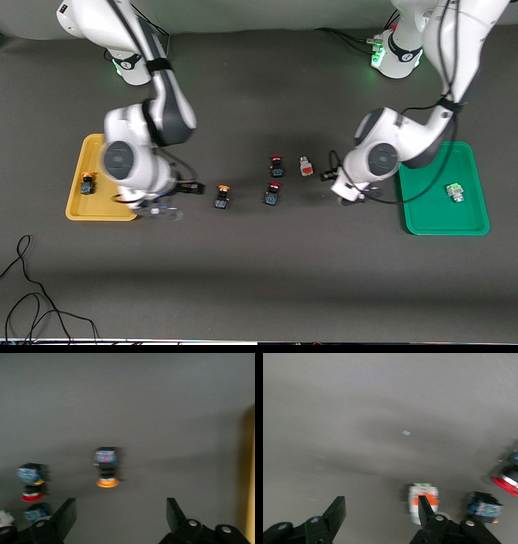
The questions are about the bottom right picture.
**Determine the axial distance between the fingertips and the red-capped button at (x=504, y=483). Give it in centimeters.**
~7 centimeters

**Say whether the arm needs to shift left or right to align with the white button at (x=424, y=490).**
right

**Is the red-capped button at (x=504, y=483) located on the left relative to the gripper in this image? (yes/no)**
no

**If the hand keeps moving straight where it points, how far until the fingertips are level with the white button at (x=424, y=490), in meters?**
~0.06 meters

